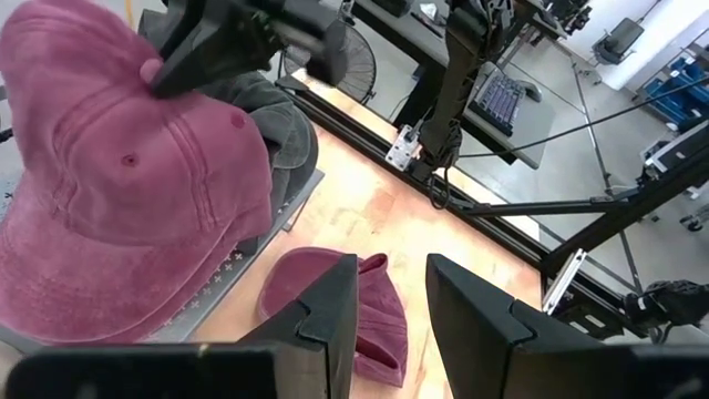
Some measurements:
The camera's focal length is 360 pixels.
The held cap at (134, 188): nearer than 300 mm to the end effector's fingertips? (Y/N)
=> Y.
